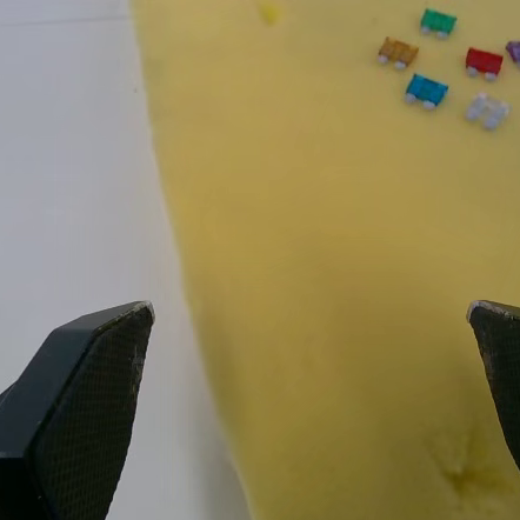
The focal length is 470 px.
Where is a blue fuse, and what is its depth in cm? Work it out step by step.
Pixel: (424, 90)
Opposite edges: (408, 87), (443, 99)
Apparent size = sqrt((443 - 408)^2 + (99 - 87)^2) = 37 px
Physical size ≈ 1.6 cm
Depth = focal length * physical size / apparent size = 470 * 1.6 / 37 = 20.3 cm
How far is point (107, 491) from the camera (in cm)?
7.6
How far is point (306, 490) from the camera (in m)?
0.099
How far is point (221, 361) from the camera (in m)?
0.128
